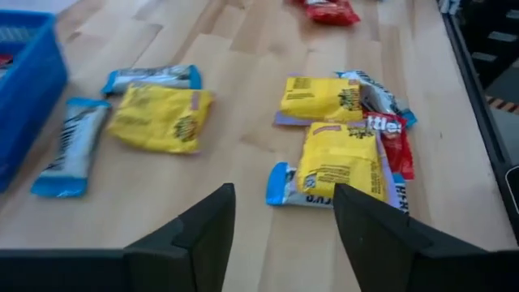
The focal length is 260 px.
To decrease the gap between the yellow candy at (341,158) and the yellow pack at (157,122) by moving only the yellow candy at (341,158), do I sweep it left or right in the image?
left
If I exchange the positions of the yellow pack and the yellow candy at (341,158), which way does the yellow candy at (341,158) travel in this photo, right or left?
left
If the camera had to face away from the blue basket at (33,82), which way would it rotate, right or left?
right
